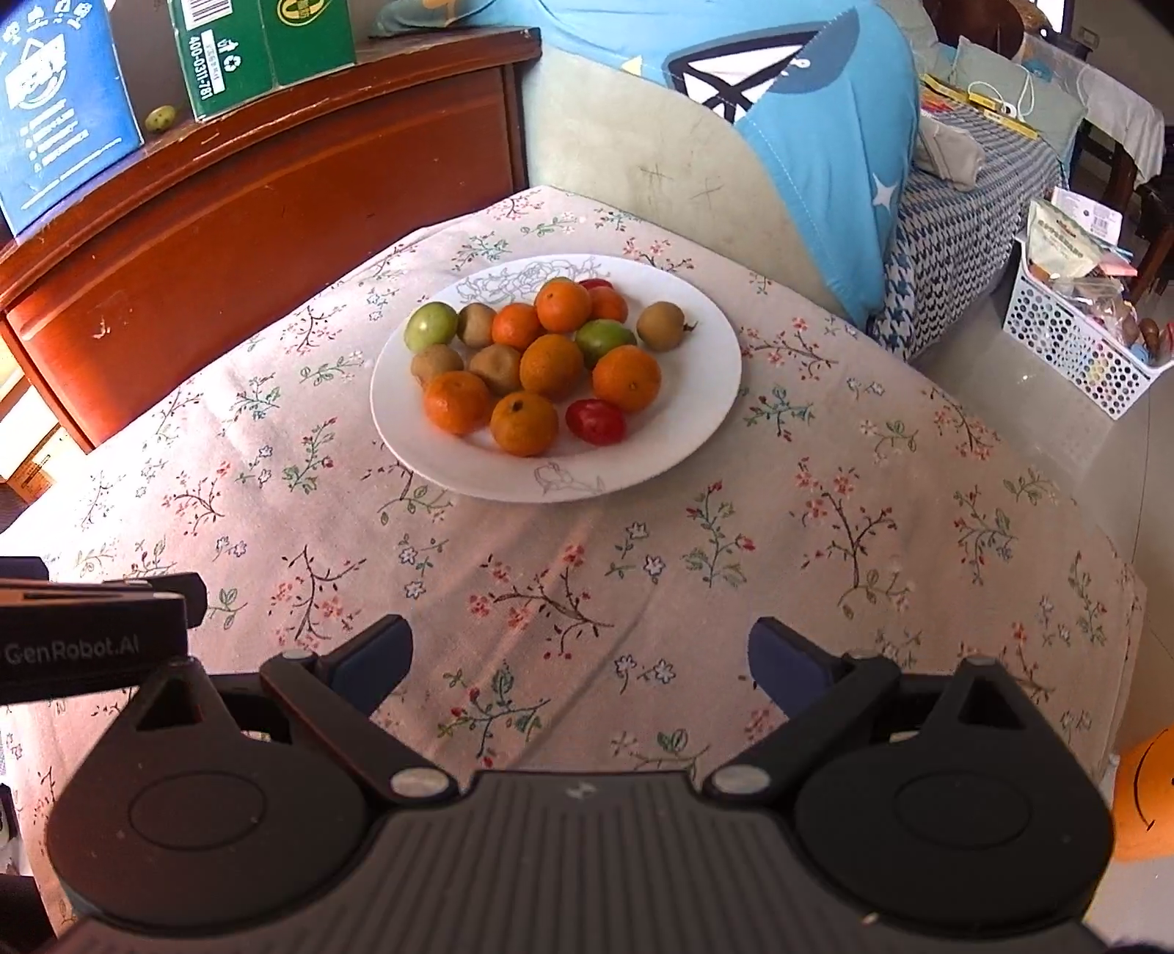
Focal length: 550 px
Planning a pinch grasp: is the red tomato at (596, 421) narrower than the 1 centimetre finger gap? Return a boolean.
false
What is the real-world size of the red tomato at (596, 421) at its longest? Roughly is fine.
3 centimetres, roughly.
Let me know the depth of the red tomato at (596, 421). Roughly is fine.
Somewhere near 25 centimetres.
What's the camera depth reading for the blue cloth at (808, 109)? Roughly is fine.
It's 23 centimetres away.
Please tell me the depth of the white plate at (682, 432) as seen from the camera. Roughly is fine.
The white plate at (682, 432) sits about 25 centimetres away.
